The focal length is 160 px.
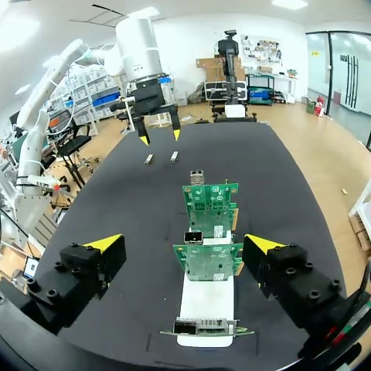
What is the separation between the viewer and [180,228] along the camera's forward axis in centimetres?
31.9

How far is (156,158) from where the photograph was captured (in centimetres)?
53.1

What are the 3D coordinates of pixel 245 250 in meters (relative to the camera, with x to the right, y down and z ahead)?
(0.042, 0.046, 0.103)

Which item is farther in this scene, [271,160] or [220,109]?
[220,109]

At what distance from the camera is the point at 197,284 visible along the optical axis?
22.7 cm

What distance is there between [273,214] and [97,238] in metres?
0.385

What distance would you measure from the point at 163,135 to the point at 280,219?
53.9 cm

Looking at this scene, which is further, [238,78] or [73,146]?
[238,78]

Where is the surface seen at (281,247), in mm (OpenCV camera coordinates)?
(52, 34, 73)

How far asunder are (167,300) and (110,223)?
0.219m

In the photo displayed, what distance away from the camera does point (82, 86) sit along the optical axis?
2982 millimetres

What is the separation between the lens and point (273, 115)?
252.4 cm

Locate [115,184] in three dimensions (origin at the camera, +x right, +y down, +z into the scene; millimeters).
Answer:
(-208, 0, 455)

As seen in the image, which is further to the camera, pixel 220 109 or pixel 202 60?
pixel 202 60

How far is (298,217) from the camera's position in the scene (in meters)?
0.281

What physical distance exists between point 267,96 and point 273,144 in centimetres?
340.4

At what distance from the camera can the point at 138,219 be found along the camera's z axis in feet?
1.142

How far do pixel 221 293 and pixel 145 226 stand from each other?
0.201 metres

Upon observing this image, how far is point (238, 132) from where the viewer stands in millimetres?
595

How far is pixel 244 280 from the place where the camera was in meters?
0.220

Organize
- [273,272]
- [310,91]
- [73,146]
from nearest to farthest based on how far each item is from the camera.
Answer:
1. [273,272]
2. [73,146]
3. [310,91]

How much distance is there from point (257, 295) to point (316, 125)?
10.803 ft

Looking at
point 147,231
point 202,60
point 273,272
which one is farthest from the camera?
point 202,60
